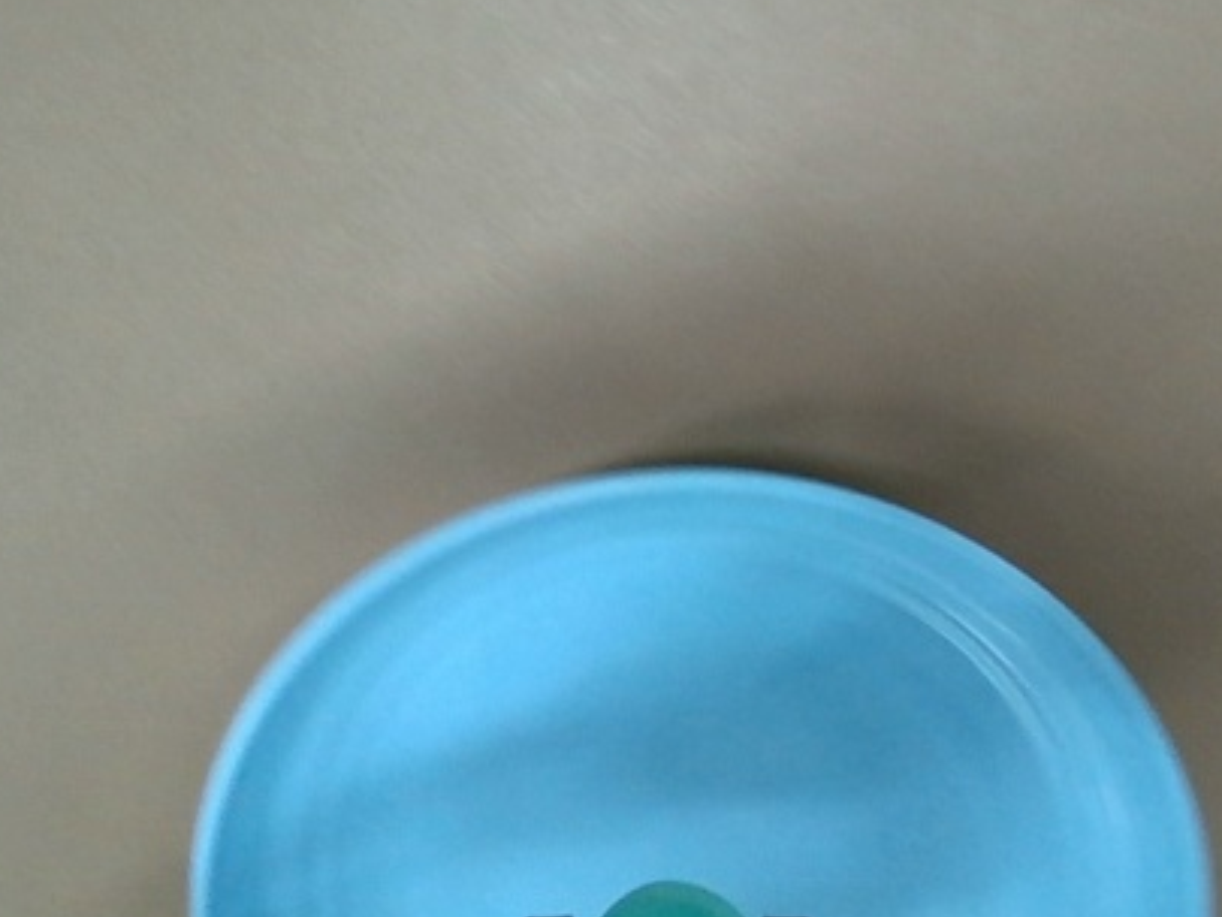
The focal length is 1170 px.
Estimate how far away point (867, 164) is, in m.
0.209
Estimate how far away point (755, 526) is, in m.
0.214
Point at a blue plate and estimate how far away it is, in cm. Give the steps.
Pixel: (764, 689)
Endpoints: (206, 795), (1186, 792)
Span in pixels = √((1186 − 206)² + (795 − 792)²) = 980 px
Actual span ≈ 18.3 cm
Distance from the camera = focal length × actual span / span in pixels = 1170 × 18.3 / 980 = 21.8 cm
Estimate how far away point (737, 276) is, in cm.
21.4
